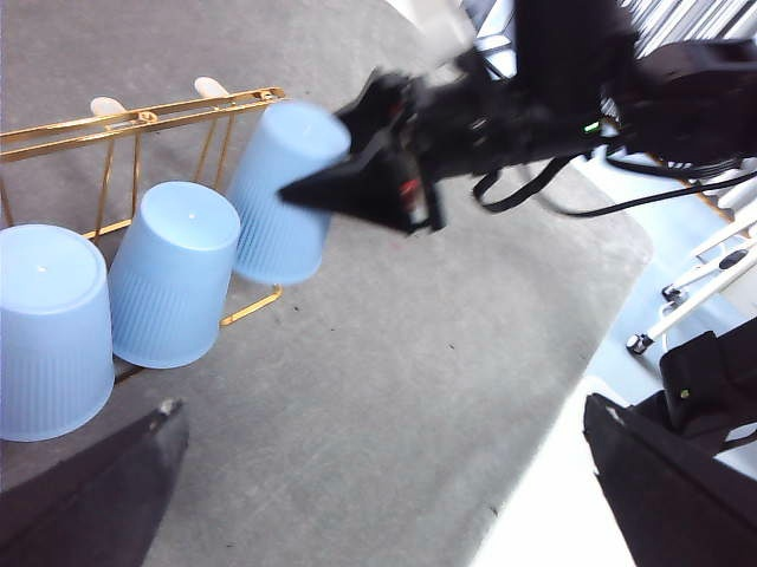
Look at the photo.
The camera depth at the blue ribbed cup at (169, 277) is 31.3cm.
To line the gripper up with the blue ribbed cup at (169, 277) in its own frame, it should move 12.7cm to the left and 3.5cm down.
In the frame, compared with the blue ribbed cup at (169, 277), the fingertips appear lower.
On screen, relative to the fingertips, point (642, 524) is lower.
